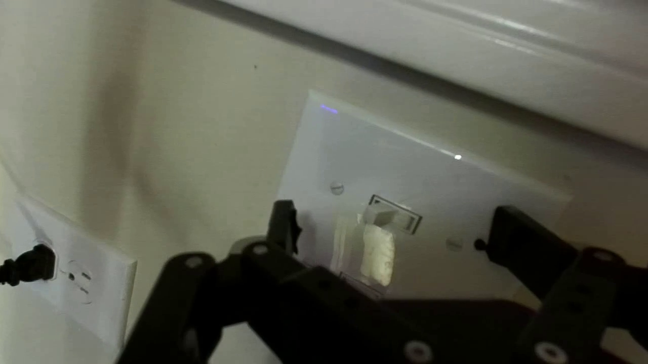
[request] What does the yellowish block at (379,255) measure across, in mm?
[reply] Around 16 mm.
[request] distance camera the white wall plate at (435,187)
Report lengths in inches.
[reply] Around 7 in.
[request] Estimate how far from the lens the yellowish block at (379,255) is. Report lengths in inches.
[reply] Around 7 in.
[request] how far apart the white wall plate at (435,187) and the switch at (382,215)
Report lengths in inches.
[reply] Around 1 in.
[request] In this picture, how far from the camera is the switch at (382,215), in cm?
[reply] Around 18 cm.
